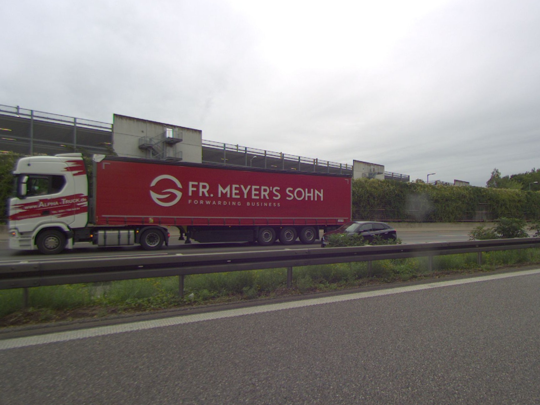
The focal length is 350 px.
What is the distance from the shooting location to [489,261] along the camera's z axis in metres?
9.28

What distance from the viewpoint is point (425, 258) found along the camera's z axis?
334 inches

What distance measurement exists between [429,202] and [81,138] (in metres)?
49.8

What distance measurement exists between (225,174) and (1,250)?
9.72 m

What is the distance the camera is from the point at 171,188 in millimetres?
16732

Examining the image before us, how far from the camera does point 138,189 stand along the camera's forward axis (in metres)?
16.1

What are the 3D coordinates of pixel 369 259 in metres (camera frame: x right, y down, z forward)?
(2.26, 1.24, 7.79)

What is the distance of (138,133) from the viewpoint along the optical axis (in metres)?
54.6

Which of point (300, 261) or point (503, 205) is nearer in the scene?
point (300, 261)

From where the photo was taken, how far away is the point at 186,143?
2337 inches

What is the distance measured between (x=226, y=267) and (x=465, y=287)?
448 cm

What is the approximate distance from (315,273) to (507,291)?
362 centimetres

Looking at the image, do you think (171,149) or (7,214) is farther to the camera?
(171,149)

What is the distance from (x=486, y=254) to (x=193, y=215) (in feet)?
41.0

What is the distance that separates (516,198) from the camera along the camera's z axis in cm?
4416

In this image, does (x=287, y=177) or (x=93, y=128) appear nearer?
(x=287, y=177)

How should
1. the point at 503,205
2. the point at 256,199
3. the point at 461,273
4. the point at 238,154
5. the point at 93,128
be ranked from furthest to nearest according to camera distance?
the point at 238,154, the point at 93,128, the point at 503,205, the point at 256,199, the point at 461,273

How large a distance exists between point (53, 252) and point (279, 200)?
10348 mm

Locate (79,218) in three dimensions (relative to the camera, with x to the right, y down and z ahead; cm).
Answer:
(-783, 64, 1528)

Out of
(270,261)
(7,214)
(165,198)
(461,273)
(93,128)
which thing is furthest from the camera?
(93,128)

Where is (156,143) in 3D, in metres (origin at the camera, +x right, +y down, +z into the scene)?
(-17.41, -8.79, 56.11)

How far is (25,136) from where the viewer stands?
46.3 m

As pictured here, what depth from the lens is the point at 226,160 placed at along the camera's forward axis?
74530 mm
